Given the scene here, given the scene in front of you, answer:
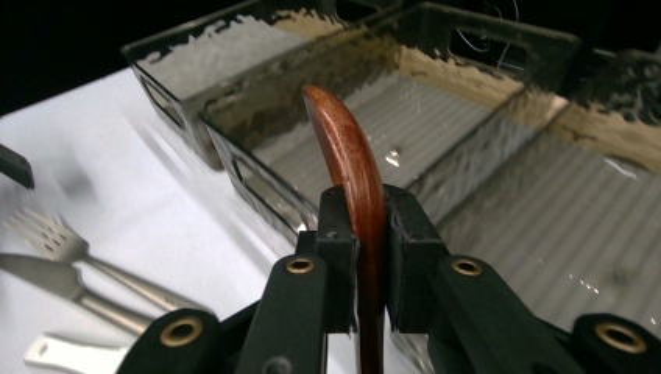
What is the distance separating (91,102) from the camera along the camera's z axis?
0.432 meters

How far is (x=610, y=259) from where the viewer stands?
214 mm

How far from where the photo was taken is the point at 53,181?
33.0 centimetres

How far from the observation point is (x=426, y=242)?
0.231ft

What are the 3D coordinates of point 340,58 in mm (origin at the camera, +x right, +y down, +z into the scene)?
(9, -117, 307)

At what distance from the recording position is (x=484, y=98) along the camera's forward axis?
0.340 meters

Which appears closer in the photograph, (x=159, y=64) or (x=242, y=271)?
(x=242, y=271)

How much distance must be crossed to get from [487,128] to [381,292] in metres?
0.165

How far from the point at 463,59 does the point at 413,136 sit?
107mm

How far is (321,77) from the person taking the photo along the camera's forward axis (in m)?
0.304

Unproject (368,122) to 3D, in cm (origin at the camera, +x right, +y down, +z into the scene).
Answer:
(3.8, -6.5, 33.9)

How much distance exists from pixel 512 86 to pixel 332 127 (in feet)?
0.971

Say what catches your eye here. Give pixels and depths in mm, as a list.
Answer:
- brown wooden utensil (354,165): 87 mm

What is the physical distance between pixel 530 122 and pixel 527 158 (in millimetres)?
89

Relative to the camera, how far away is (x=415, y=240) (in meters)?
0.071

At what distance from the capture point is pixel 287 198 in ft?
0.618

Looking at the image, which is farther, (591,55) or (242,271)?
(591,55)
